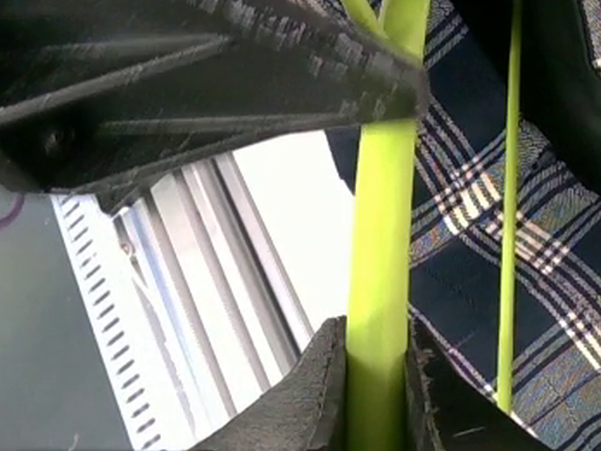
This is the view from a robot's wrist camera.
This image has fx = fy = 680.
[request] When you look at this picture and think about how far things are from the camera, which would you say is nearer, the spot at column 515, row 375 or the spot at column 365, row 256?
[reply] spot at column 365, row 256
[request] When you look at this picture and think about how far things are from the camera, which would you say is nearer, the spot at column 199, row 215 or the spot at column 9, row 133?
[reply] spot at column 9, row 133
[request] When you look at this picture and think about how far things are from the camera, which would you say is nearer, the spot at column 76, row 25 or the spot at column 429, row 173?
[reply] spot at column 76, row 25
